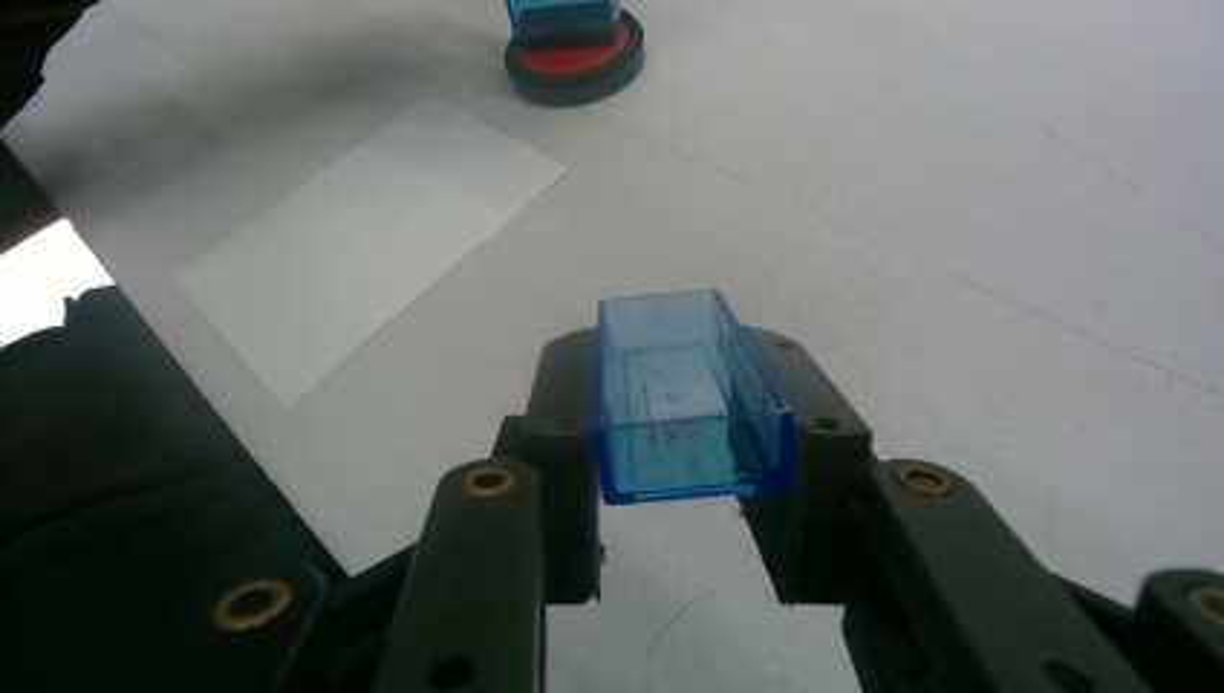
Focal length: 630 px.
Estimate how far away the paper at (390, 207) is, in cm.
27.5
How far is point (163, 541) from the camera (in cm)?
20.5
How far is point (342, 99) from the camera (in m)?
0.331
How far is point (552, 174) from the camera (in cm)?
27.1
